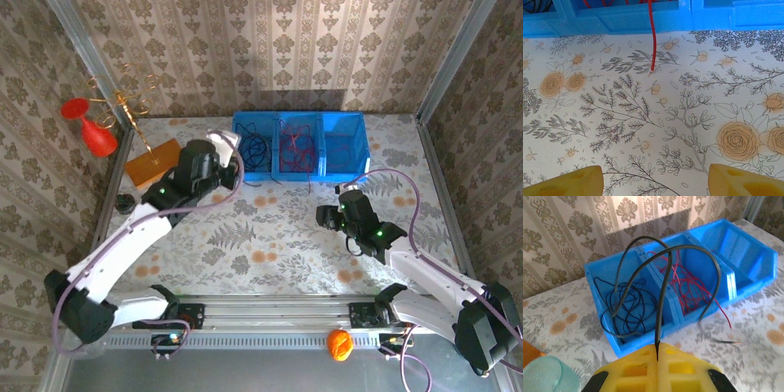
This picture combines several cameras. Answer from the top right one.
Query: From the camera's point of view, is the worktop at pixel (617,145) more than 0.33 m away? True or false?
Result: False
